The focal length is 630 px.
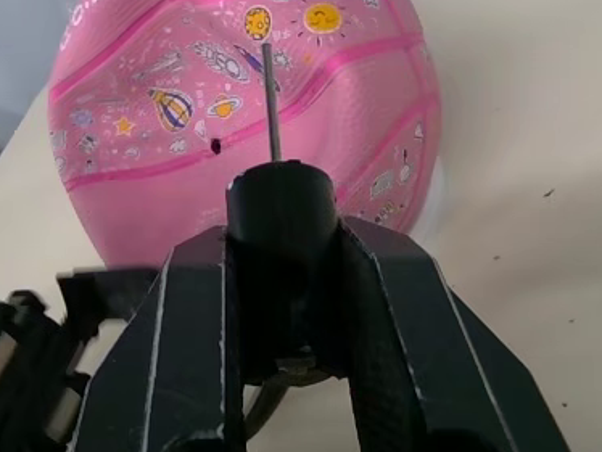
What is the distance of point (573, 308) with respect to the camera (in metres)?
0.223

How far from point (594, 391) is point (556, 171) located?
9.2 cm

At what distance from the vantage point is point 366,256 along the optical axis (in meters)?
0.082

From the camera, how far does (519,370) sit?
6.9cm

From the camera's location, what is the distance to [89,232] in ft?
0.900

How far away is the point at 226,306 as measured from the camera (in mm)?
72

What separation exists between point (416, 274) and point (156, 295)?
0.031 m

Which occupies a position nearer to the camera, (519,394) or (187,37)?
(519,394)

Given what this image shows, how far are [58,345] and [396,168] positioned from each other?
13.3 centimetres

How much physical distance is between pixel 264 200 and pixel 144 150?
198mm

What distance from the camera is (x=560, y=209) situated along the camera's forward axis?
24.9cm

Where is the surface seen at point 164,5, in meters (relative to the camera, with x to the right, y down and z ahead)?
(-0.057, -0.093, 0.258)

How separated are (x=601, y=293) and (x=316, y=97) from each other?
114 millimetres

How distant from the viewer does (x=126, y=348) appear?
0.067 m

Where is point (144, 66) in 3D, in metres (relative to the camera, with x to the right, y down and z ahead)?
(-0.069, -0.070, 0.270)

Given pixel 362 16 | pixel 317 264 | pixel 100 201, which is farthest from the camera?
pixel 100 201

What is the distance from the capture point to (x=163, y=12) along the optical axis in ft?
0.850

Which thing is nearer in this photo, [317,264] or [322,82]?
[317,264]

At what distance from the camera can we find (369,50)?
0.209 meters

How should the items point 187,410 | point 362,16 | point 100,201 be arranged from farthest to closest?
point 100,201, point 362,16, point 187,410

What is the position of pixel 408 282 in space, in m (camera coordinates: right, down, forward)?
(0.012, 0.007, 0.076)
